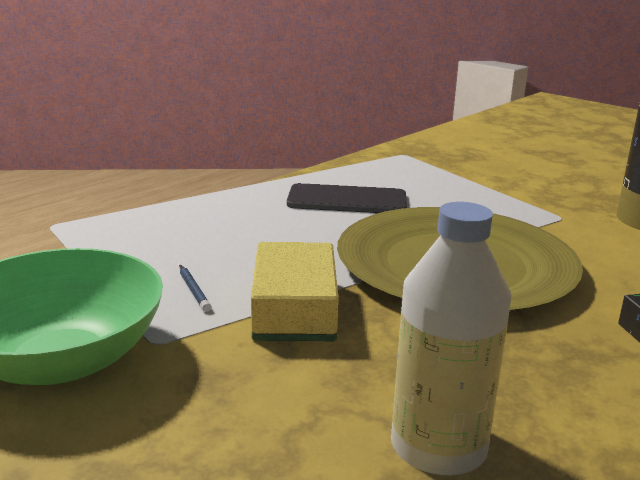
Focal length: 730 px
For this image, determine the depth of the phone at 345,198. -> approximately 86.6 cm
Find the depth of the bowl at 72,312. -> approximately 60.6 cm
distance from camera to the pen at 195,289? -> approximately 65.0 cm
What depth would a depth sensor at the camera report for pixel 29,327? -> approximately 58.9 cm
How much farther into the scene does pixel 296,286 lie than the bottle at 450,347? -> approximately 17.2 cm
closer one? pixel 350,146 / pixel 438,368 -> pixel 438,368
